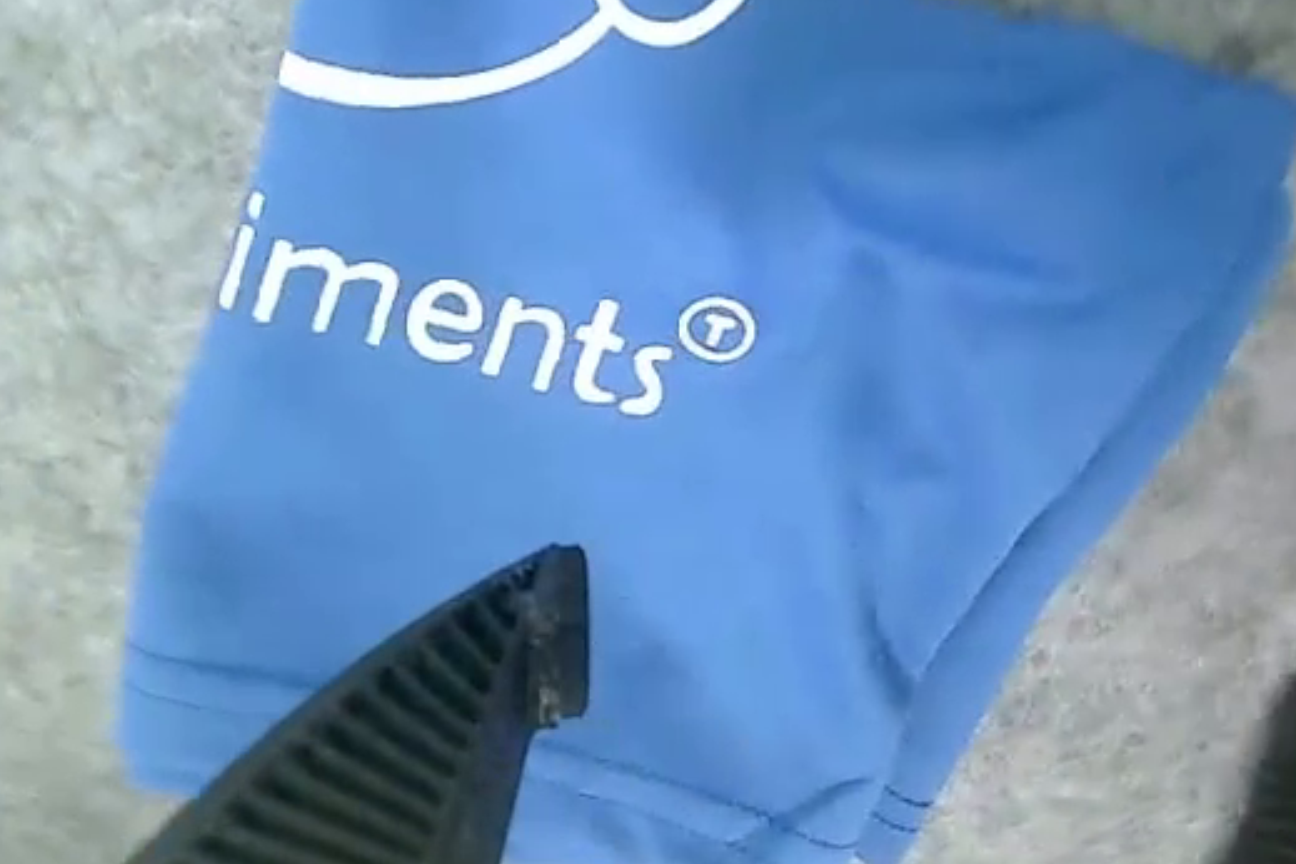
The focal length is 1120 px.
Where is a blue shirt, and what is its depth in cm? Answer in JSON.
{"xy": [842, 300], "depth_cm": 17.9}
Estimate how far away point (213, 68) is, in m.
0.191
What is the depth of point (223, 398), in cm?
20.7
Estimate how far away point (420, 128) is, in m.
0.185
